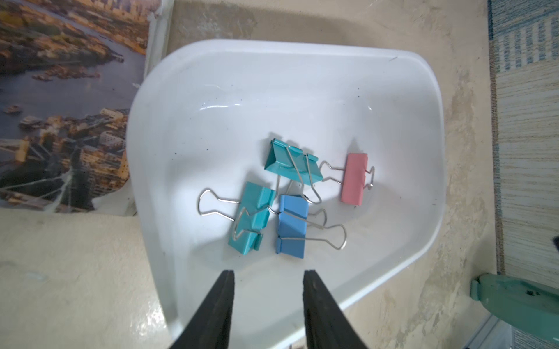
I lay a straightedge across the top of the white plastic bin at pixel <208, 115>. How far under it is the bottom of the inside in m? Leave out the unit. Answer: 0.062
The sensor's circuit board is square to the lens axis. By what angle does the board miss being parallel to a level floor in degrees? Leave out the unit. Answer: 29
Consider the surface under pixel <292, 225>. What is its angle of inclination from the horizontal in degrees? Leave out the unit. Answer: 30
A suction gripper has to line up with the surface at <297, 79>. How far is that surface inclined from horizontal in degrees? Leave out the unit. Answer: 84
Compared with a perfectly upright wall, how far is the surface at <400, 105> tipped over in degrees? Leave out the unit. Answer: 4
